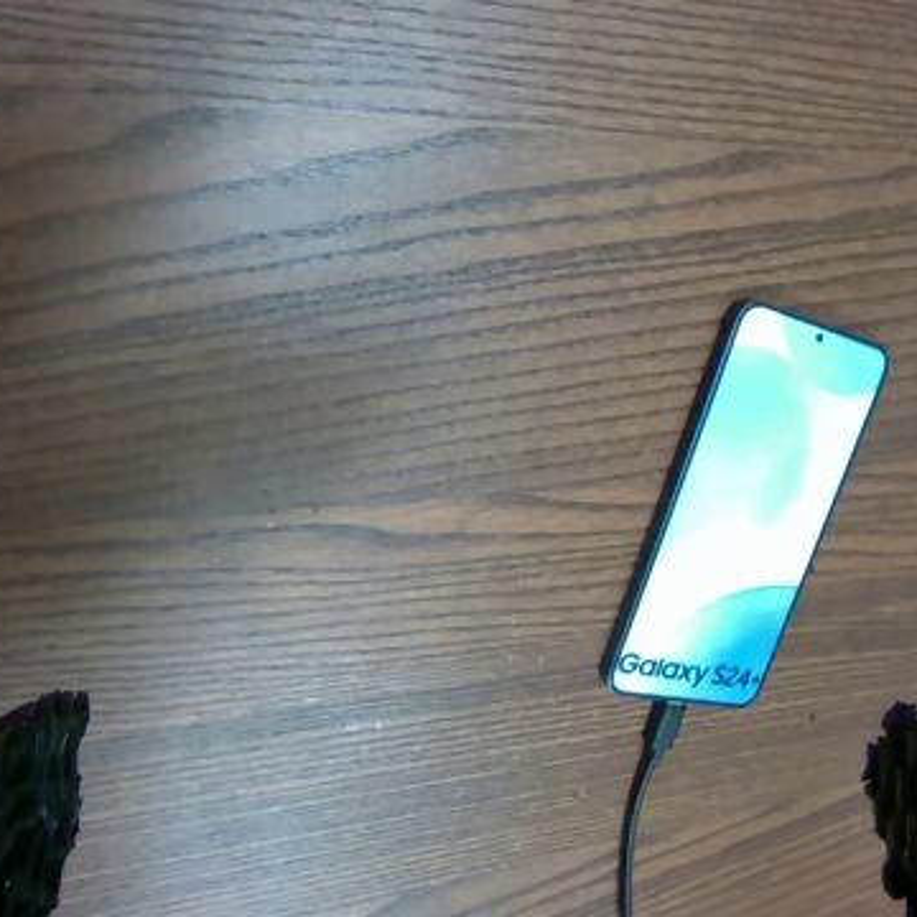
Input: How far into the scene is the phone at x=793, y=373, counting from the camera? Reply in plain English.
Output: Measured from the camera, the phone at x=793, y=373 is 30.7 cm away.
